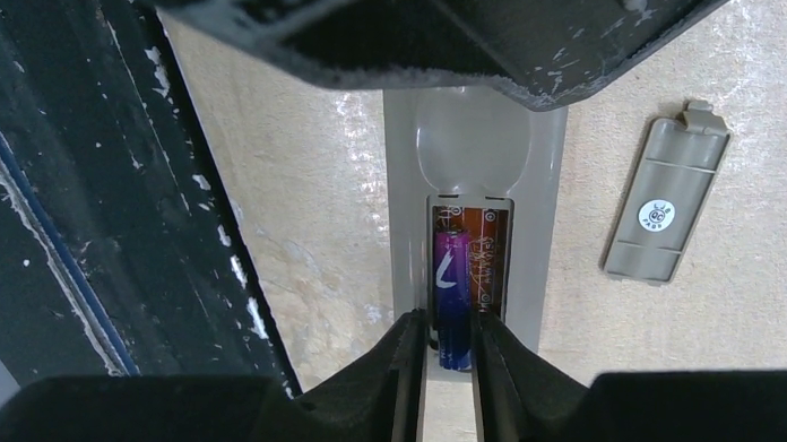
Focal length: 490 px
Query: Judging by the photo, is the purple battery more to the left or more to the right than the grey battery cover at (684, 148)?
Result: left
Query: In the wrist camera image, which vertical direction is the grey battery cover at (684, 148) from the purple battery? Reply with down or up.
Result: up
